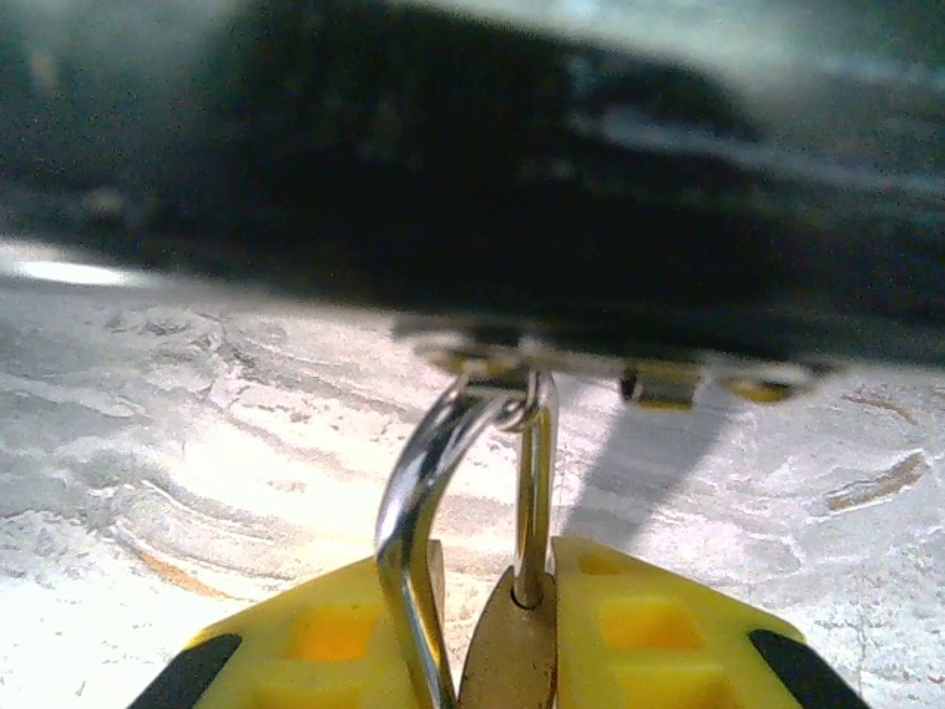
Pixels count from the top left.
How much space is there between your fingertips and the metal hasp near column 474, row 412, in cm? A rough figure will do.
4 cm
